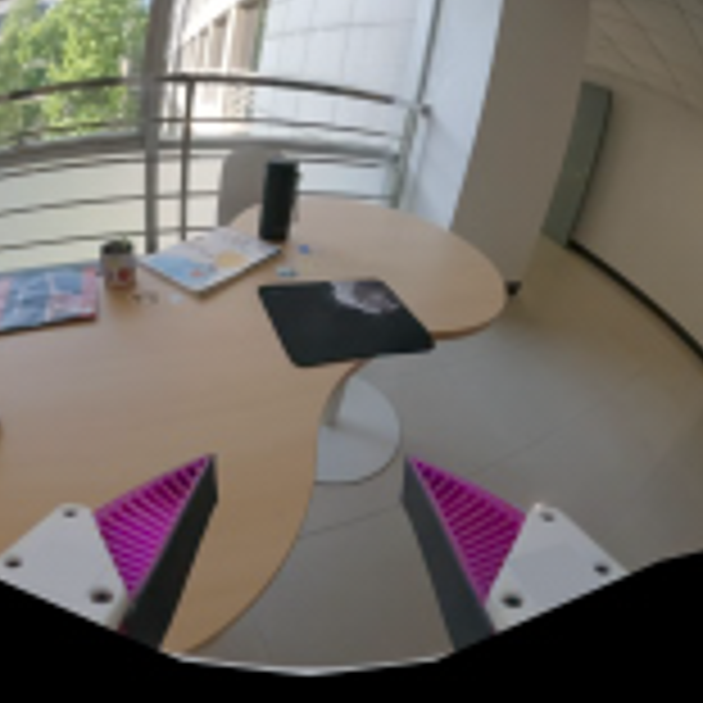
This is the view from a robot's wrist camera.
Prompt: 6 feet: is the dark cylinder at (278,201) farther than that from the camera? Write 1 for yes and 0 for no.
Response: 0

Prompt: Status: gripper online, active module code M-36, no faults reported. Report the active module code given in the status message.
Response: The active module code is M-36.

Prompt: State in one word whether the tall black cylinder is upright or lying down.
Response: Upright

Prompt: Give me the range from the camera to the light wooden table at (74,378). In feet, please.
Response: approximately 1.6 feet

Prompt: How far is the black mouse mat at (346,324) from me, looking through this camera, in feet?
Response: approximately 2.5 feet

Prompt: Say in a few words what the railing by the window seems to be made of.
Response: Metal bars

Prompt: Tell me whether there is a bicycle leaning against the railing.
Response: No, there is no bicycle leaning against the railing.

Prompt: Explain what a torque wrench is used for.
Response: A torque wrench is used to tighten bolts or nuts to a specific torque.

